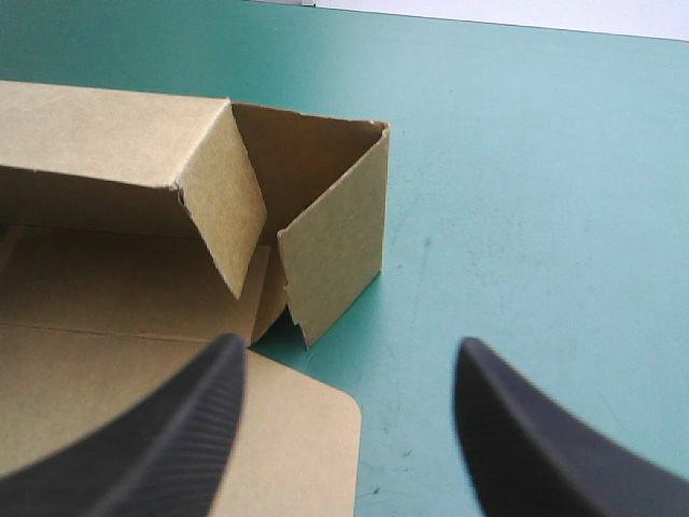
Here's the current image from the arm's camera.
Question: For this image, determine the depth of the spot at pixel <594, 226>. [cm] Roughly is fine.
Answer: Approximately 50 cm.

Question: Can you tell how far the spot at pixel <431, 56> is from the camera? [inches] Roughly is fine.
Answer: Roughly 26 in from the viewpoint.

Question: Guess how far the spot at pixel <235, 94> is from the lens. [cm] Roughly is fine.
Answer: Somewhere near 61 cm.

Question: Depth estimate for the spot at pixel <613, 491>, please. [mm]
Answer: 66 mm from the camera.

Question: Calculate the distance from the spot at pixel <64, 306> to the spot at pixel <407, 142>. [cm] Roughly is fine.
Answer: Looks like 36 cm.

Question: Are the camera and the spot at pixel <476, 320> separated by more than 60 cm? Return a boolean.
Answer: False

